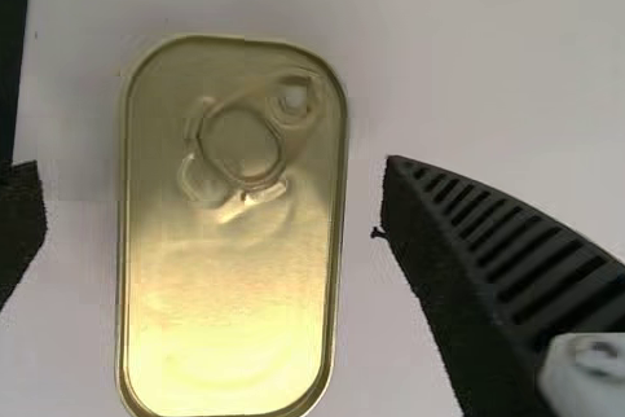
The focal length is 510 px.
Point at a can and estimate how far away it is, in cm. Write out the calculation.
Location: (199, 232)
Opposite edges: (120, 233), (341, 238)
Span in the image = √((341 − 120)² + (238 − 233)²) = 221 px
Actual span ≈ 7.0 cm
Depth = focal length × actual span / span in the image = 510 × 7.0 / 221 = 16.2 cm
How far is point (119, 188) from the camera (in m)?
0.163
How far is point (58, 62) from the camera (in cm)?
15.7
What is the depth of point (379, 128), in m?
0.176
